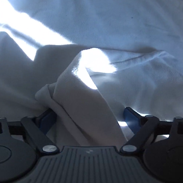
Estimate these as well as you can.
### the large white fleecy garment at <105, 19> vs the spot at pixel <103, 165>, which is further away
the large white fleecy garment at <105, 19>

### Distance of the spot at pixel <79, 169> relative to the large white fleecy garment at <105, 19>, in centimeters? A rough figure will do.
21 centimeters

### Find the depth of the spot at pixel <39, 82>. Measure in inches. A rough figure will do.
6 inches

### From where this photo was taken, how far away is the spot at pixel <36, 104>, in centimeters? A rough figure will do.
14 centimeters

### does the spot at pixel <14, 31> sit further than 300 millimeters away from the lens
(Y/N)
N

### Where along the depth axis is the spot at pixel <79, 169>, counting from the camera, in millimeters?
53 millimeters

